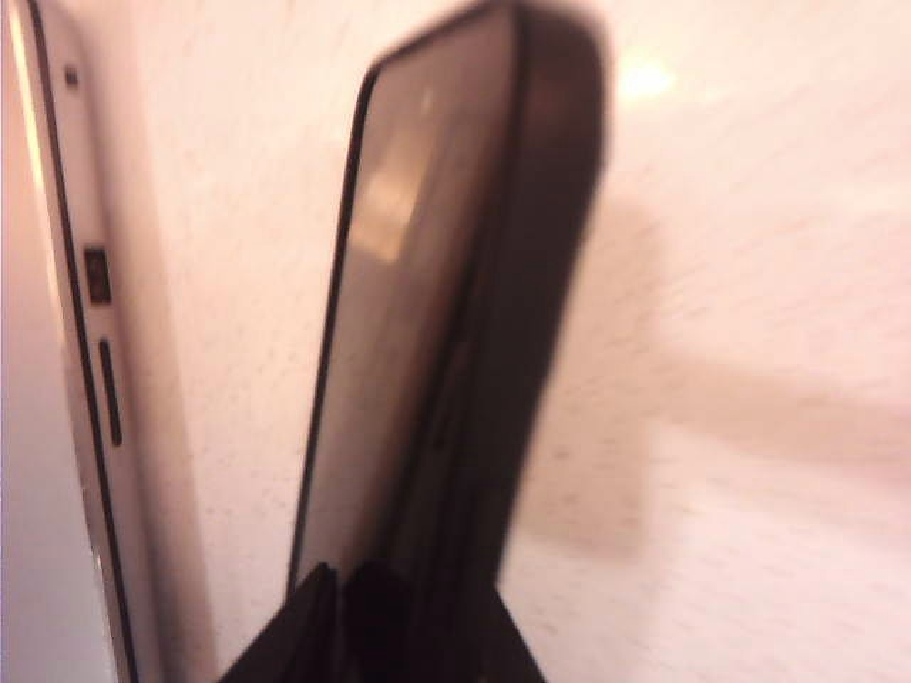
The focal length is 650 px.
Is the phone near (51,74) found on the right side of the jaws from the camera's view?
no
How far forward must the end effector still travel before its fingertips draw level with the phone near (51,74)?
3.5 in
